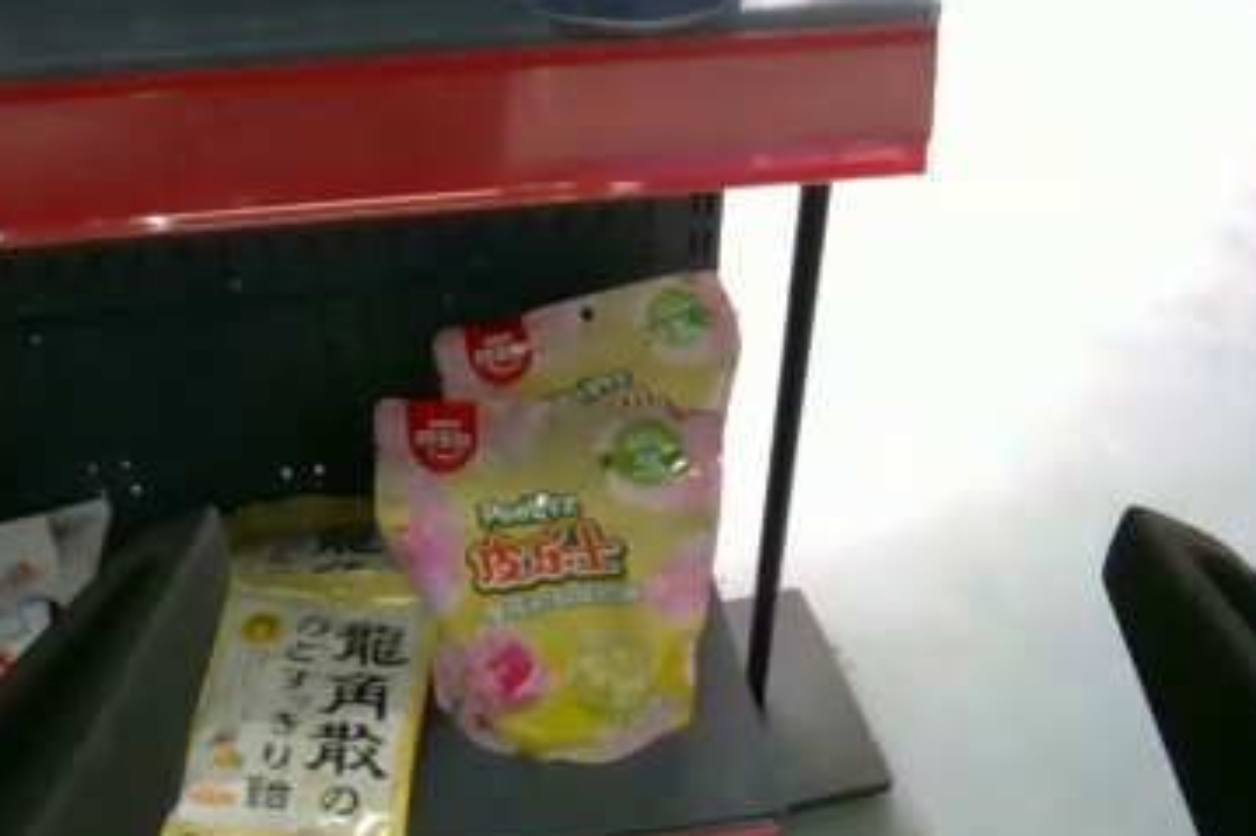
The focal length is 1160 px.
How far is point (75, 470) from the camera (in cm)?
75.6
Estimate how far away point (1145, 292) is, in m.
1.755
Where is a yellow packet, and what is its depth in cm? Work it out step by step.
Position in the image: (544, 501)
Edge pixels: (411, 576), (712, 589)
Apparent size = √((712 − 411)² + (589 − 576)²) = 301 px
Real size ≈ 15.4 cm
Distance = focal length × real size ÷ apparent size = 1160 × 15.4 ÷ 301 = 59.3 cm
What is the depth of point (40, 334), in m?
0.681
